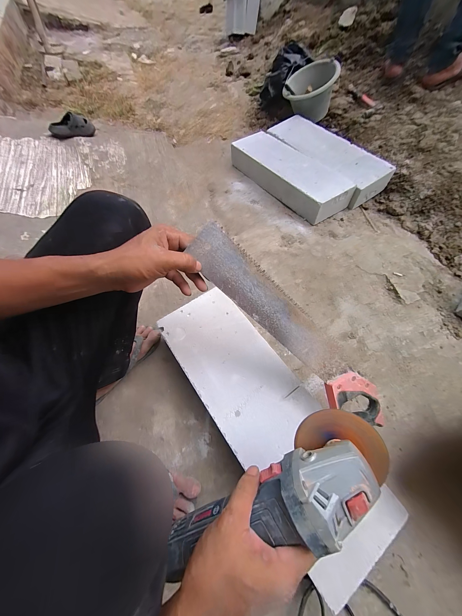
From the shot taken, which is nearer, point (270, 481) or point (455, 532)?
point (270, 481)

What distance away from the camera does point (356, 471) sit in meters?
0.206

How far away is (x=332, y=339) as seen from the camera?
1.339 feet

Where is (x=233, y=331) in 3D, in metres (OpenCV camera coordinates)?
(0.006, 0.059, 0.531)

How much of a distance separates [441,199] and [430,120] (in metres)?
0.400

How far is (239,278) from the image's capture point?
0.340 m

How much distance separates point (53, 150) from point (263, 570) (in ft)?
4.522

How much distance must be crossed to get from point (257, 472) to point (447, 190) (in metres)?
1.139

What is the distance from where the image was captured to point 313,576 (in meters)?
0.335

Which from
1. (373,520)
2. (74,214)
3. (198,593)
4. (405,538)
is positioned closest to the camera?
(198,593)

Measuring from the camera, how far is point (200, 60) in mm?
1650

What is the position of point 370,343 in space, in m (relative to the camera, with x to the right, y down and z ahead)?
(0.404, 0.102, 0.623)

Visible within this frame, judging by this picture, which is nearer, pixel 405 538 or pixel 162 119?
pixel 405 538

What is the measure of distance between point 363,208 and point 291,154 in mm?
392

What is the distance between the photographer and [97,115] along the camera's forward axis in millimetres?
1245

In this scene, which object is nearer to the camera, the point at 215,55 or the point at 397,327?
the point at 397,327

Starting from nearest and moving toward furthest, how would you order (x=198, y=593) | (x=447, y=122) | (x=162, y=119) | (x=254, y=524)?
(x=198, y=593), (x=254, y=524), (x=447, y=122), (x=162, y=119)

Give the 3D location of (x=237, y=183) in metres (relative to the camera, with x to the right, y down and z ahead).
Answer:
(0.031, -0.587, 1.017)

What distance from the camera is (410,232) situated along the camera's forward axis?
0.804 metres

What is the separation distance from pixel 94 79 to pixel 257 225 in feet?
5.442

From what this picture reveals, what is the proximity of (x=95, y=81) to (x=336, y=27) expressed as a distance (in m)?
1.557

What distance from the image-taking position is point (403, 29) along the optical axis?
3.203 ft

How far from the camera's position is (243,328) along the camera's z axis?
1.751ft
